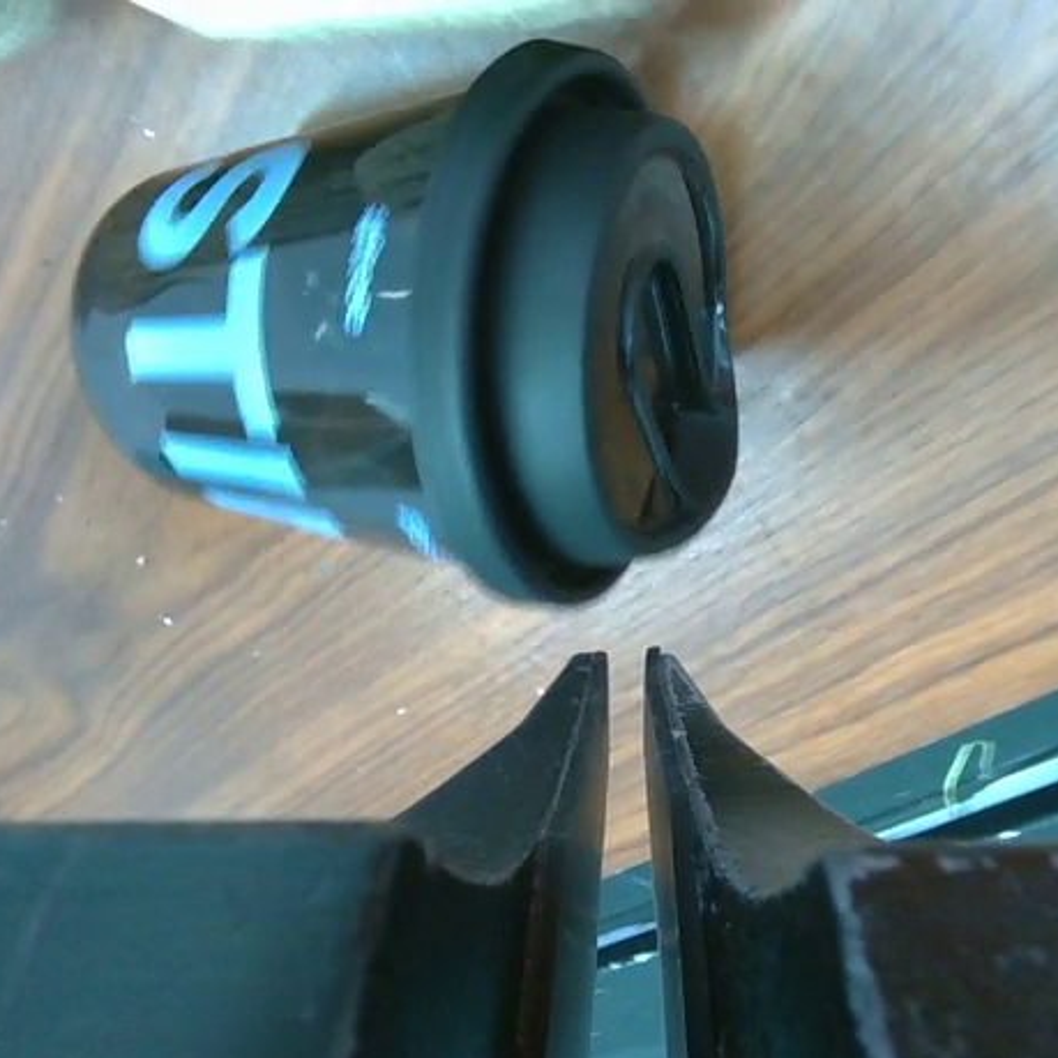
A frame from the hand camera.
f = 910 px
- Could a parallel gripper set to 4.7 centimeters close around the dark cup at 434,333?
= no
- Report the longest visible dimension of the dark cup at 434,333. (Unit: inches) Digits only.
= 4.3
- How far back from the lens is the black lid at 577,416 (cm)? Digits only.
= 11.8
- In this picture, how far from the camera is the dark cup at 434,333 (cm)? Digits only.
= 11.5
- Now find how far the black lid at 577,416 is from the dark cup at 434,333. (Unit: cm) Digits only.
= 2.1
